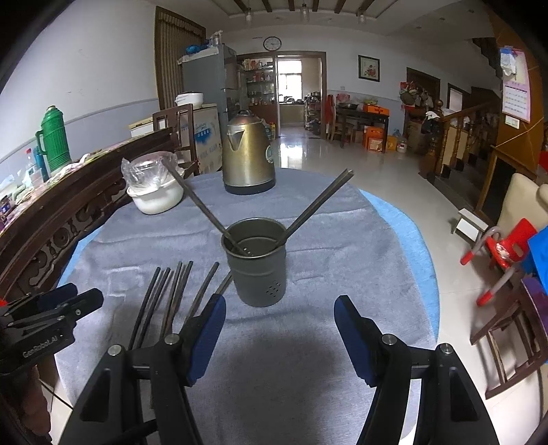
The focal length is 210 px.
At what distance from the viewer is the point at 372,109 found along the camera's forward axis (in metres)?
2.99

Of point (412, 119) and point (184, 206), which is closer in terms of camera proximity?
point (184, 206)

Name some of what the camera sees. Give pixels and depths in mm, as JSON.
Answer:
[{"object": "metal holder", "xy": [257, 264], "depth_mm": 233}]

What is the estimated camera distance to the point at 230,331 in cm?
25.4

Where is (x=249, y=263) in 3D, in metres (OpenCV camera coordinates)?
(-0.031, 0.024, 0.231)

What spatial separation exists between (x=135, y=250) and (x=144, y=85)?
2.36 m

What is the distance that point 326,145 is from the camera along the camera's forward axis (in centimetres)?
352.6

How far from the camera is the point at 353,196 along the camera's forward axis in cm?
54.4

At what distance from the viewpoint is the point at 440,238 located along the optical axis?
1.34 metres

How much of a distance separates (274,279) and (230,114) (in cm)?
303.5

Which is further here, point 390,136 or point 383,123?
point 390,136

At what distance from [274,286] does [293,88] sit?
492.3 cm

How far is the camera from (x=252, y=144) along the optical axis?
505 millimetres

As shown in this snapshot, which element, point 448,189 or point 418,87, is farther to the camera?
point 418,87

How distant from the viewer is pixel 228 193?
58.7cm

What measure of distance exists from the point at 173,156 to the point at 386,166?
3064 mm

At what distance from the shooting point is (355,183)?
212.9 centimetres

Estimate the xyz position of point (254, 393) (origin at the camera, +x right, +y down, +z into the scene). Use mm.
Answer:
(-26, 170, 190)
